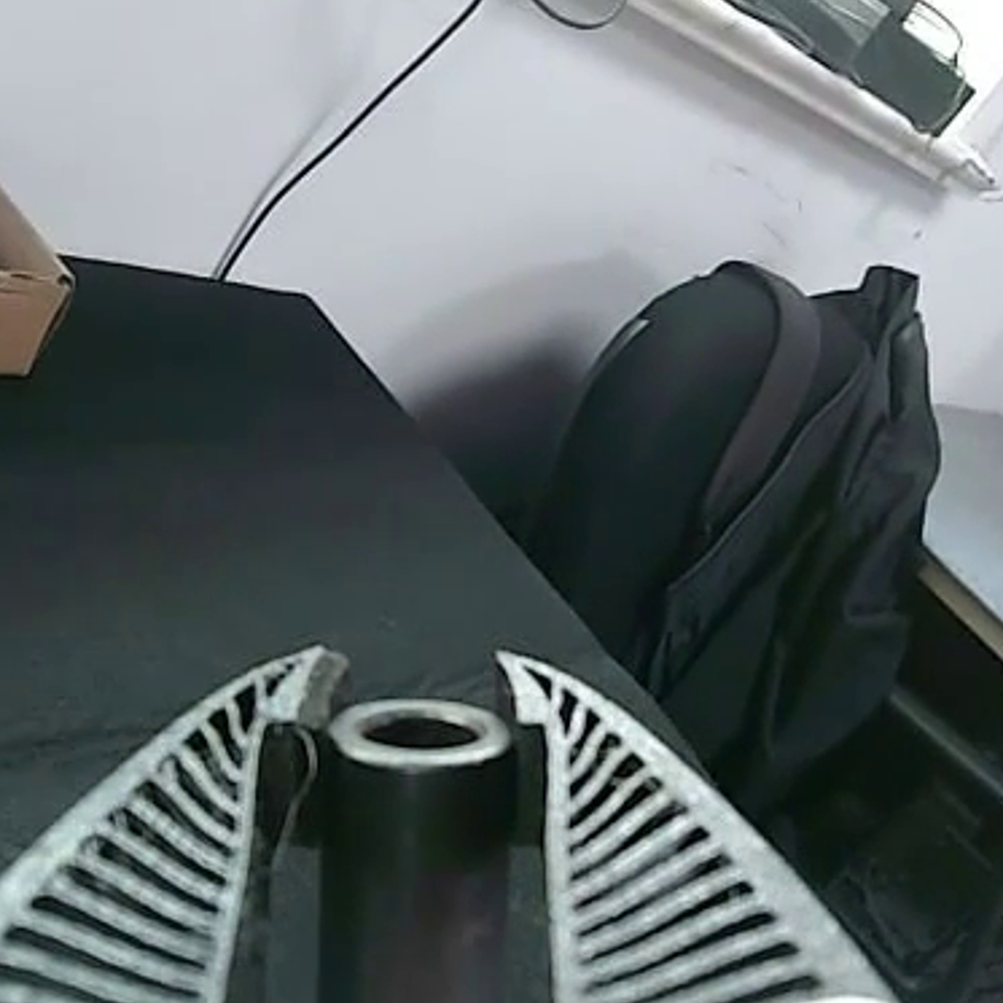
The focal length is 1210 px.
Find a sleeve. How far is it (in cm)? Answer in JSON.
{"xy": [412, 920], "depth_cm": 11.8}
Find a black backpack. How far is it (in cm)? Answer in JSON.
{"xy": [759, 506], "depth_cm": 94.2}
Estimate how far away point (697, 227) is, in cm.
99.4
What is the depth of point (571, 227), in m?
0.89
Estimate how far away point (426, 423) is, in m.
0.94
